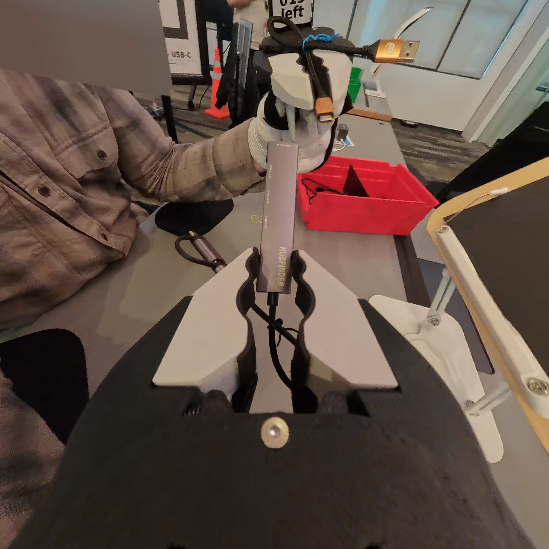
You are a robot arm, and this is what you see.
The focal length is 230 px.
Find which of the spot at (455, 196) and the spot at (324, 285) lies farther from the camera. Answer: the spot at (455, 196)
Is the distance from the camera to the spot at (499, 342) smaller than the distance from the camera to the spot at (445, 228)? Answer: yes
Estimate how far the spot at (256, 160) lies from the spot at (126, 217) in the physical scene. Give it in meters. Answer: about 0.267m
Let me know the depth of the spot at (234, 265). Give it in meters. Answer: about 0.114m
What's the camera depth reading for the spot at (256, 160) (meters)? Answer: about 0.332m
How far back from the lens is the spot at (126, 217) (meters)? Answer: about 0.421m
